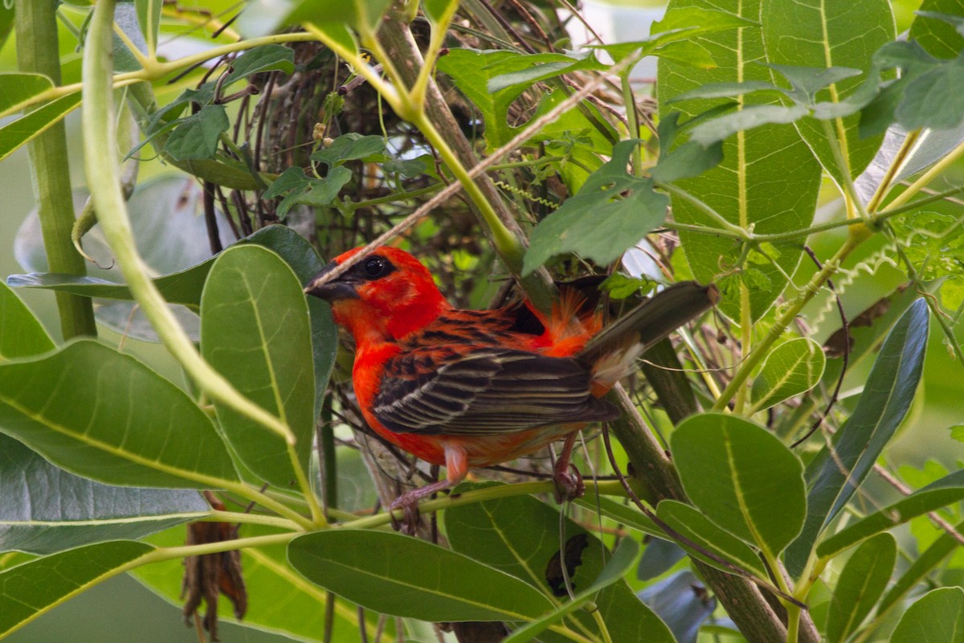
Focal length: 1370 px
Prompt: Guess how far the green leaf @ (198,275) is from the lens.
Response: 364 mm

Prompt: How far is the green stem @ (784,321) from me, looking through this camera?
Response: 337 mm

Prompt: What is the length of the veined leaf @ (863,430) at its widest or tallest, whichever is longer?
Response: 77 mm

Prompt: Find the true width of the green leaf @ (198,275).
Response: 35 mm

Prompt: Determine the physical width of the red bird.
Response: 53 mm

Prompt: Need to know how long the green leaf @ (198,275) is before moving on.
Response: 84 mm

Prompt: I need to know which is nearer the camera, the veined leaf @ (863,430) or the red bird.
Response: the veined leaf

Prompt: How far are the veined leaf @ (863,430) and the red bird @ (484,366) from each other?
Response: 114 mm

